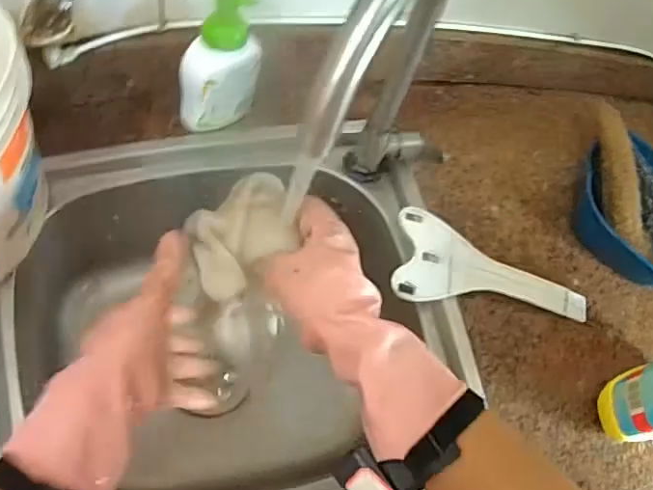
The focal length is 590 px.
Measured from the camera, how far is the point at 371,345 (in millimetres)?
355

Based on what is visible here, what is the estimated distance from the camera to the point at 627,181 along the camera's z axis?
0.599 metres

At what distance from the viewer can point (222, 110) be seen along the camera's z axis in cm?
57.1

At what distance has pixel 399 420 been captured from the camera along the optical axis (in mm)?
335

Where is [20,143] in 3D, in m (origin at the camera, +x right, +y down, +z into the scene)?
(-0.229, -0.086, 0.404)

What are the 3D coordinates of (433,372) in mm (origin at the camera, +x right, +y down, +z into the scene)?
(66, 76, 352)

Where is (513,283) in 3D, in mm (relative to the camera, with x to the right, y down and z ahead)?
(193, 34, 587)

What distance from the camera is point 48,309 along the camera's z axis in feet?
1.940

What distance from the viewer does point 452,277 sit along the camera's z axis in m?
0.569

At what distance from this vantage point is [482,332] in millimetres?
565

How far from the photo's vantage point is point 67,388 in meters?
0.315

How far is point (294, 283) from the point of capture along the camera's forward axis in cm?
38.3
